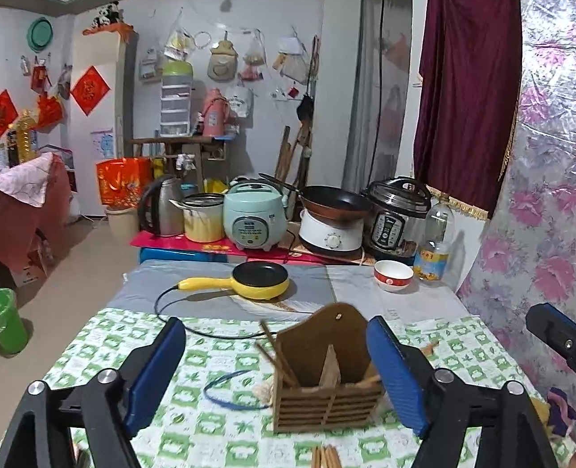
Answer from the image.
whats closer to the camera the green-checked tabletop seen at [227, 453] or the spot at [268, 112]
The green-checked tabletop seen at [227, 453].
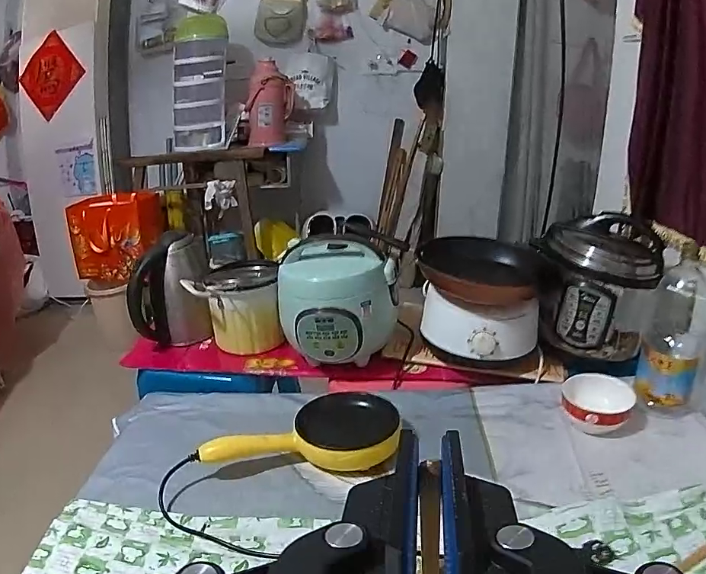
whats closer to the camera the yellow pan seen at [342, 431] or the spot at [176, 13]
The yellow pan seen at [342, 431].
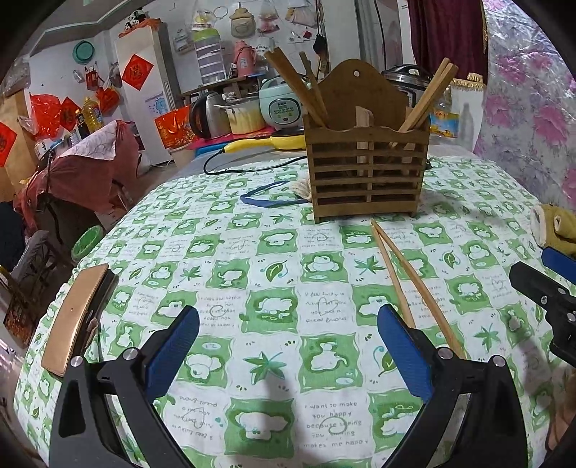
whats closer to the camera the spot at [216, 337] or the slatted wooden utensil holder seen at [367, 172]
The spot at [216, 337].
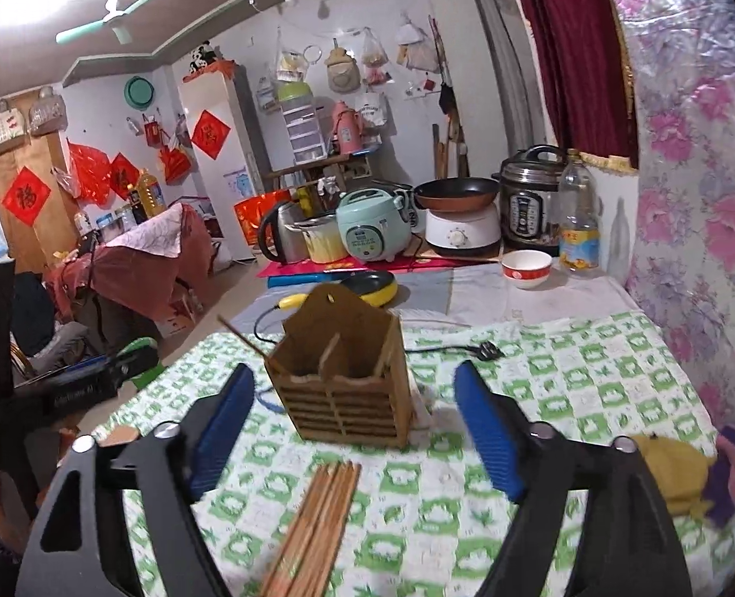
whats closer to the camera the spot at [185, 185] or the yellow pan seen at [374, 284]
The yellow pan seen at [374, 284].
